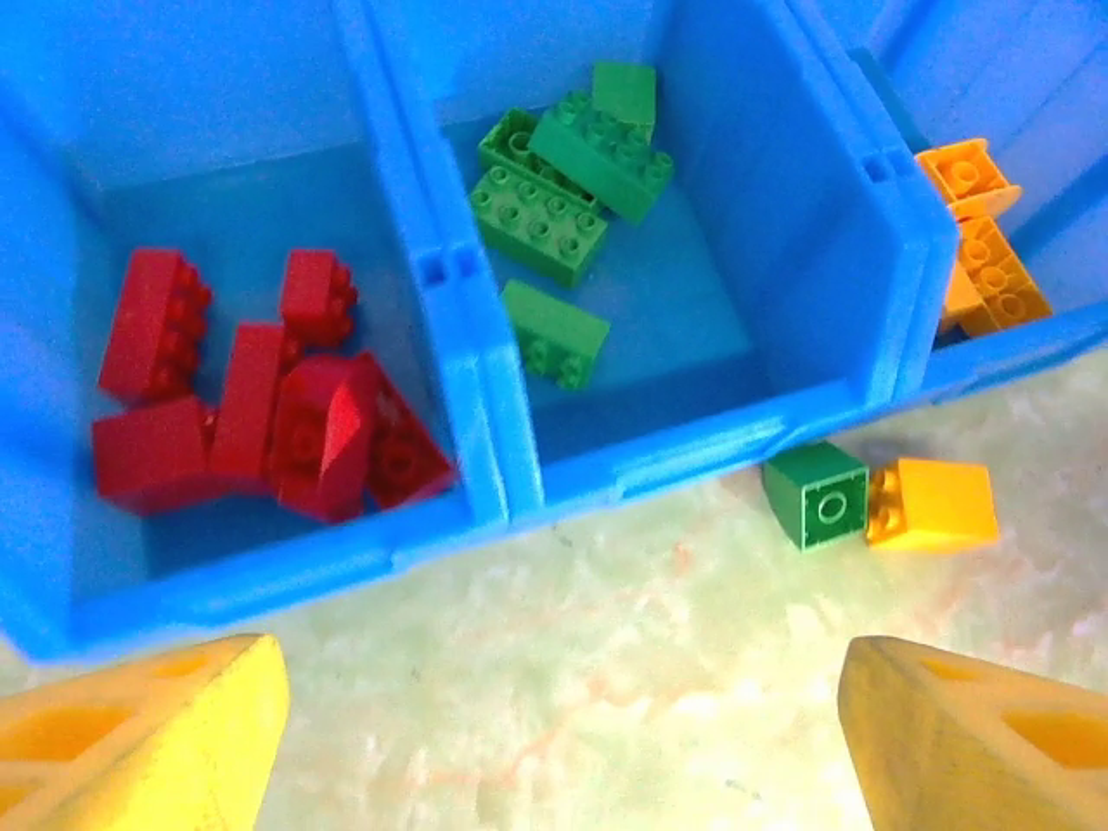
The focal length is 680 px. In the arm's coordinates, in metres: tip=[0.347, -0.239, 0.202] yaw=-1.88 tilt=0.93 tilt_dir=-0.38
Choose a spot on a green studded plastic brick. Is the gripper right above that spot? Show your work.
Green studded plastic brick: pixel (818, 485)
Where the gripper would land: (516, 684)
Error right in the picture ~ 0.117 m
Error up in the picture ~ 0.076 m
Picture right, in the arm's axes = (cos(yaw), sin(yaw)) = (cos(-1.88), sin(-1.88)) = (-0.304, -0.953)
Picture up, in the arm's axes = (-sin(yaw), cos(yaw)) = (0.953, -0.304)
Move = error right * picture right + error up * picture up = 0.117 * (-0.304, -0.953) + 0.076 * (0.953, -0.304) = (0.037, -0.135) m
Target = tip + move = (0.347, -0.239) + (0.037, -0.135) = (0.384, -0.374) m
Length of the move = sqrt(0.037**2 + (-0.135)**2) = 0.140 m
Lined up (within 0.02 m)? 0.140 >= 0.02, so no
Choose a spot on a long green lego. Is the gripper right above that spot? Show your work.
Long green lego: pixel (506, 148)
Where the gripper would land: (516, 684)
Error right in the picture ~ -0.016 m
Error up in the picture ~ 0.249 m
Picture right, in the arm's axes = (cos(yaw), sin(yaw)) = (cos(-1.88), sin(-1.88)) = (-0.304, -0.953)
Picture up, in the arm's axes = (-sin(yaw), cos(yaw)) = (0.953, -0.304)
Move = error right * picture right + error up * picture up = -0.016 * (-0.304, -0.953) + 0.249 * (0.953, -0.304) = (0.242, -0.060) m
Target = tip + move = (0.347, -0.239) + (0.242, -0.060) = (0.589, -0.299) m
Length of the move = sqrt(0.242**2 + (-0.060)**2) = 0.249 m
Lined up (within 0.02 m)? 0.249 >= 0.02, so no
